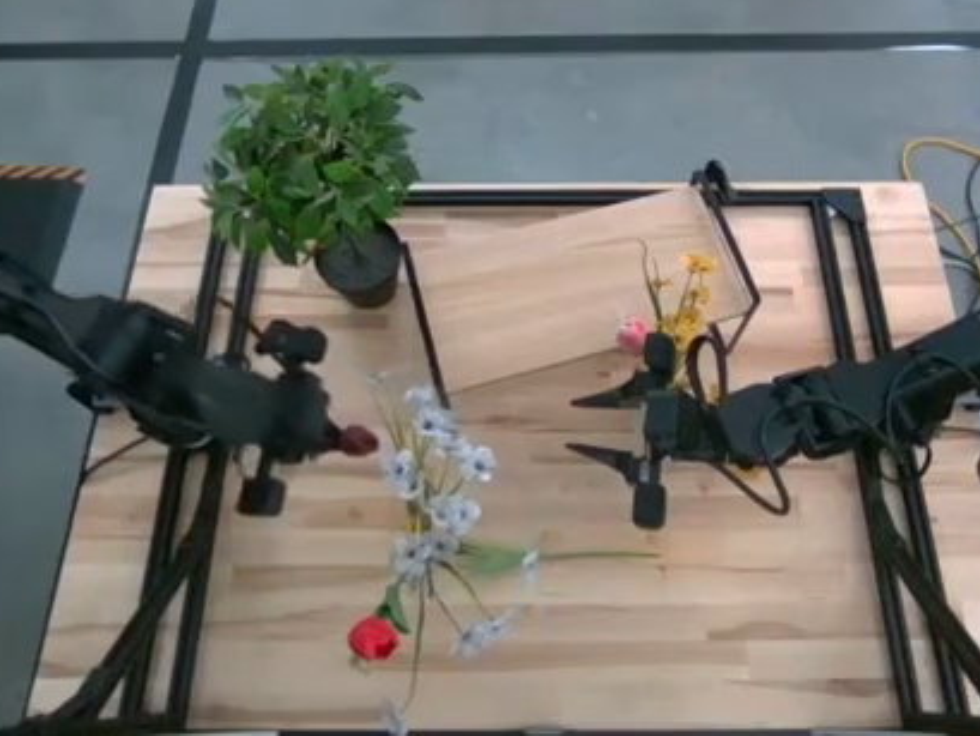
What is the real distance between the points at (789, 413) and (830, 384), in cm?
9.4
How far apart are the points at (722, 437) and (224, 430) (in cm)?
43.7
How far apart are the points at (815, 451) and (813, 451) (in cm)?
0.2
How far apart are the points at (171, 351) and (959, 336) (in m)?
0.68
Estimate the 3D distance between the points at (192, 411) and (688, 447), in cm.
41.3
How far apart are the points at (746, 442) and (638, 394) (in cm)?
14.4
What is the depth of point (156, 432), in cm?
89.7
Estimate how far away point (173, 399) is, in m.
0.62
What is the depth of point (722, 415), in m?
0.72
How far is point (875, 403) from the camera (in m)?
0.69
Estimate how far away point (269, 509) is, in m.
0.69
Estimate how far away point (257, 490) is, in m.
0.69
